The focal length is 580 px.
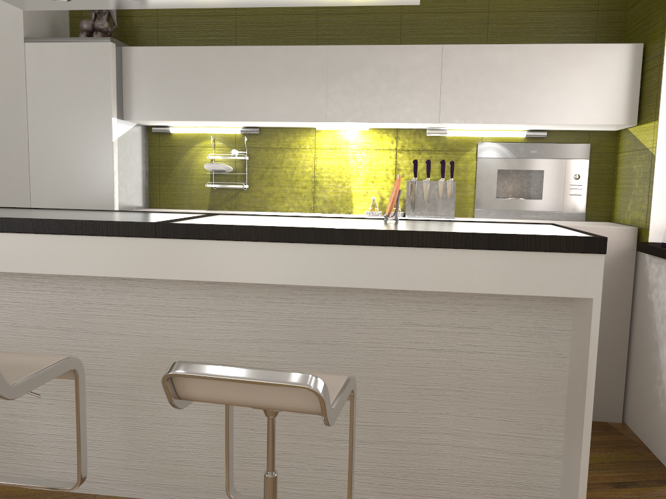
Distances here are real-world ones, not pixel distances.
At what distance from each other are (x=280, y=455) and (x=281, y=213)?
1.75 metres

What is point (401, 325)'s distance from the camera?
2.11m

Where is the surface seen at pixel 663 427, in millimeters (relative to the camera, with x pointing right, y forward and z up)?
(1564, 2728, -844)

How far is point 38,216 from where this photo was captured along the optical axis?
7.31 feet

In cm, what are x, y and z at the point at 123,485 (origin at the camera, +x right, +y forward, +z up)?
(-85, 233, -95)

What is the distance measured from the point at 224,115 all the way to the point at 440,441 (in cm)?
222

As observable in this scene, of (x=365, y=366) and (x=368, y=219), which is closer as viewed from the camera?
(x=365, y=366)

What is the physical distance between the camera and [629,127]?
3.22m

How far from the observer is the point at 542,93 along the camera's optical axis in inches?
125

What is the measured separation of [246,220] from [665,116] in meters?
2.19

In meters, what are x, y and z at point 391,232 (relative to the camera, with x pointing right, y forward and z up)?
(0.19, 1.87, 0.05)

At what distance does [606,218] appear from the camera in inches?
139

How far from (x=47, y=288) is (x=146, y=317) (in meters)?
0.42

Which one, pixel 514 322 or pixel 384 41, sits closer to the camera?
pixel 514 322

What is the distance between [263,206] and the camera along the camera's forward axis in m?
3.77

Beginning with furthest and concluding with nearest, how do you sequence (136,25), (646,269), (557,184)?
(136,25) → (557,184) → (646,269)

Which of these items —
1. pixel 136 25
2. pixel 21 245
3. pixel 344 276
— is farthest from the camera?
pixel 136 25

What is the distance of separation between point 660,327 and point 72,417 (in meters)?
2.70

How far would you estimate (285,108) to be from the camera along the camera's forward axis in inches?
132

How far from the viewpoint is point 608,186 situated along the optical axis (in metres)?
3.50

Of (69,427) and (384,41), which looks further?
(384,41)

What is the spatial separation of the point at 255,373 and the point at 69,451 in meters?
1.47

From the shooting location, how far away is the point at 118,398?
229 cm
